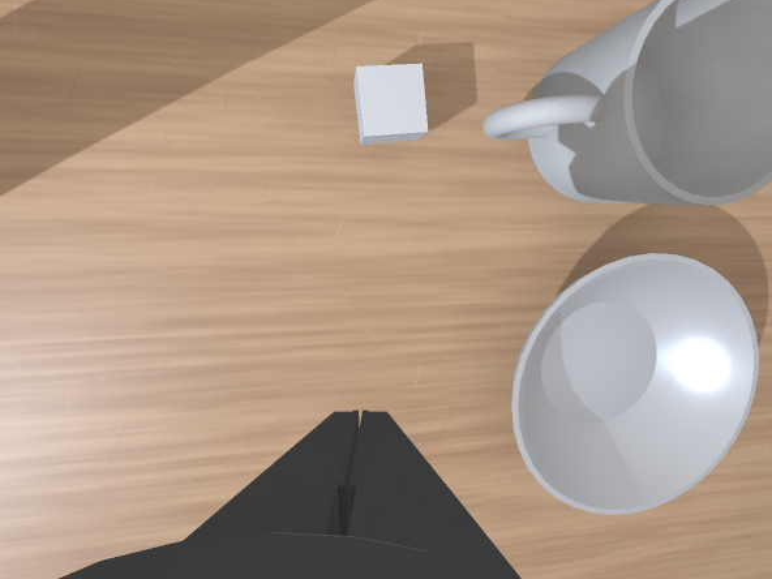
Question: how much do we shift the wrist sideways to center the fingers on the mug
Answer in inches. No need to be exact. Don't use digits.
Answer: Right six inches.

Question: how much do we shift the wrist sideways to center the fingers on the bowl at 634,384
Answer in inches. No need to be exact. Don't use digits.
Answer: Right six inches.

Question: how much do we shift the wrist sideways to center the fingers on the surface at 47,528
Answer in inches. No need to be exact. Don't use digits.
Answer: Left six inches.

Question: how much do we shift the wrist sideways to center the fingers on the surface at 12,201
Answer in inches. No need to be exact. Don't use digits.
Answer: Left six inches.

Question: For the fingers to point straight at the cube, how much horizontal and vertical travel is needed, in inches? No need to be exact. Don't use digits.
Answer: Right zero inches, up three inches.

